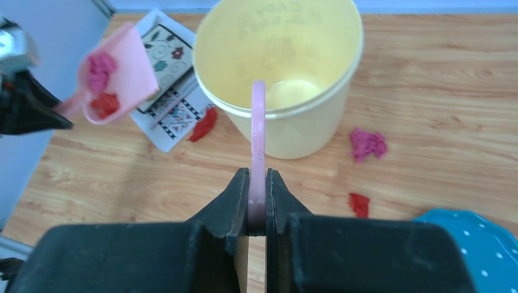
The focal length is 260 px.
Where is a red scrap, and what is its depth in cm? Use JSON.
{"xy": [206, 124], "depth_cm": 60.7}
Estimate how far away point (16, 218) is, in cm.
63.7
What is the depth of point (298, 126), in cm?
36.0
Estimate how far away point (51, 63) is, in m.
0.730
